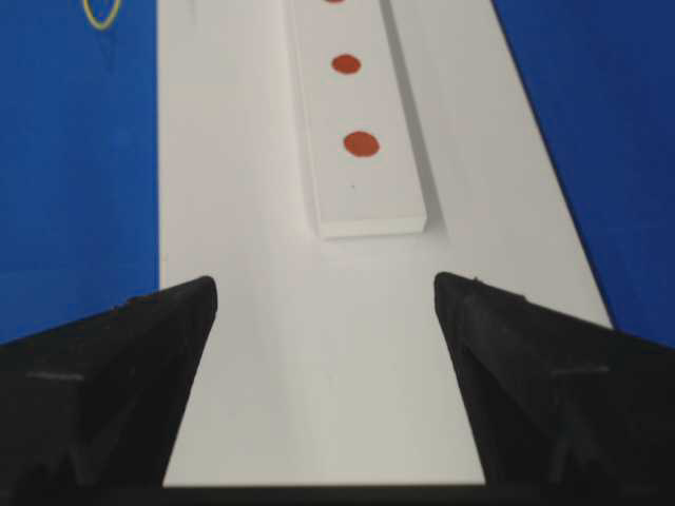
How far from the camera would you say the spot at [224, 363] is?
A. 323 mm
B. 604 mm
A.
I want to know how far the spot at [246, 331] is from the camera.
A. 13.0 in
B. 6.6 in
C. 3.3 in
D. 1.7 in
A.
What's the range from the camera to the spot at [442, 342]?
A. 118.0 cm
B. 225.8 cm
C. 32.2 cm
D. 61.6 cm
C.
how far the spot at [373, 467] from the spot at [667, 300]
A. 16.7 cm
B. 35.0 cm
A.
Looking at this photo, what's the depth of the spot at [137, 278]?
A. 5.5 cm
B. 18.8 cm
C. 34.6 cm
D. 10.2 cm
C.
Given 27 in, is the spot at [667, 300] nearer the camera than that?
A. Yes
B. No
A.
